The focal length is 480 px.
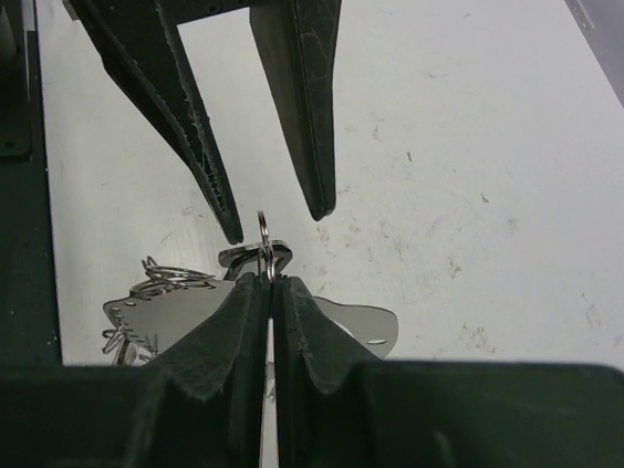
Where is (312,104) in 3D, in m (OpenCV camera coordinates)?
(0.000, -0.034, 0.126)

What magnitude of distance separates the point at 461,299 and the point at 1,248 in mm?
396

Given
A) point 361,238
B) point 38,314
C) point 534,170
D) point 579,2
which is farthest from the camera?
point 579,2

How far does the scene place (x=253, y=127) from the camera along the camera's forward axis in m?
0.460

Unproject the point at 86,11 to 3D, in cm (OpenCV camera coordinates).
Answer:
(-5.1, -5.1, 10.4)

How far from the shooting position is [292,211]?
440mm

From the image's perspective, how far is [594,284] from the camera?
52.6 cm

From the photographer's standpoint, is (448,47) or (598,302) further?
(448,47)

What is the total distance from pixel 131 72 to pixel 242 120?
35.3 centimetres

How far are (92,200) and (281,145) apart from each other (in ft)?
0.593

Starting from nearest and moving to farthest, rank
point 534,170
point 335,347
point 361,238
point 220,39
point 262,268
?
point 335,347, point 262,268, point 361,238, point 220,39, point 534,170

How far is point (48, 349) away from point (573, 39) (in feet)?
2.466

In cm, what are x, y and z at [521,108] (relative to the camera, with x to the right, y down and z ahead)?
(25.4, -15.2, 59.6)

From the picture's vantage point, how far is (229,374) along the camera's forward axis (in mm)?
72

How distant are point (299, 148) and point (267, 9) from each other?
0.040 meters

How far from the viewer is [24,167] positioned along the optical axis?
0.372 metres

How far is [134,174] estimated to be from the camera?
40.3cm

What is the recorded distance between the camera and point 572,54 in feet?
2.209

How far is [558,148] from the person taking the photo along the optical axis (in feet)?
1.938

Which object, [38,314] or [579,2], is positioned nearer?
[38,314]

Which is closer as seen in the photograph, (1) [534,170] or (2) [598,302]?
(2) [598,302]

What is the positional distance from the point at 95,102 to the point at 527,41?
55.4cm

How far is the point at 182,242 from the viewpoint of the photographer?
0.395 metres
